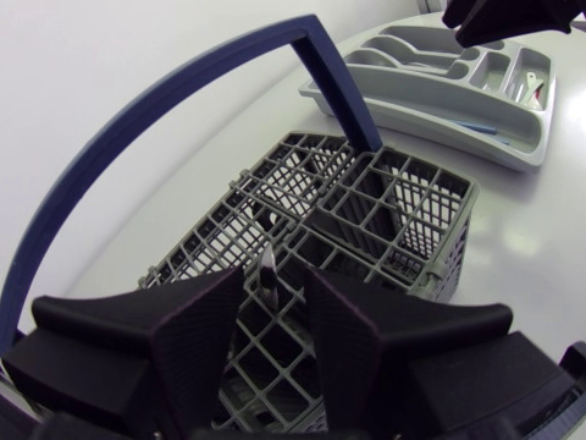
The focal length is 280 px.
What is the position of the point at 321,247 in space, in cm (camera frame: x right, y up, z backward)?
(1.5, -1.5, -14.8)

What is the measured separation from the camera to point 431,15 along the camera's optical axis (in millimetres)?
544

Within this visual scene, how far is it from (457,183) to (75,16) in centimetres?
63.9

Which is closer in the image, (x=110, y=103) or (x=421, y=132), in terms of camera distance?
(x=421, y=132)

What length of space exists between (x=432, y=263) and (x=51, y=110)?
2.009ft

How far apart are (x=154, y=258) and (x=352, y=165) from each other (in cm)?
36.7

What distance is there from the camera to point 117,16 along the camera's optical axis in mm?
349

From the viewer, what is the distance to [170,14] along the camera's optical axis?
0.412 meters

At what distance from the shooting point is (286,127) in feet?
1.503

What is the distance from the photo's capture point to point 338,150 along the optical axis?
0.169m

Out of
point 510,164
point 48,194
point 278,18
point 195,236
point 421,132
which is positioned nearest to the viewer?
point 48,194

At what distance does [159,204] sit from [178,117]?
7.58 inches

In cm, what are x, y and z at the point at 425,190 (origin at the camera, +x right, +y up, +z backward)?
(6.8, 1.4, -13.0)

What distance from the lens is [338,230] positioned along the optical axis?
0.148 m

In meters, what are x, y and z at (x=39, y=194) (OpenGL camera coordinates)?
(-0.513, 0.039, -0.385)

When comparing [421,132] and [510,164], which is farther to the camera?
[421,132]

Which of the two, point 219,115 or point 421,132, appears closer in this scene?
point 421,132

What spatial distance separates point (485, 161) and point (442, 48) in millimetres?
298

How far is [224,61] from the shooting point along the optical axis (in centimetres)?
7.6

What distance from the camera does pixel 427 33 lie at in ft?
1.275

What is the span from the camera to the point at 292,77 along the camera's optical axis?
0.599 meters

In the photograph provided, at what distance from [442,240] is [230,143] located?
0.473 metres

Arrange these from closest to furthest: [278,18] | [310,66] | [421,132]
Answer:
1. [310,66]
2. [421,132]
3. [278,18]
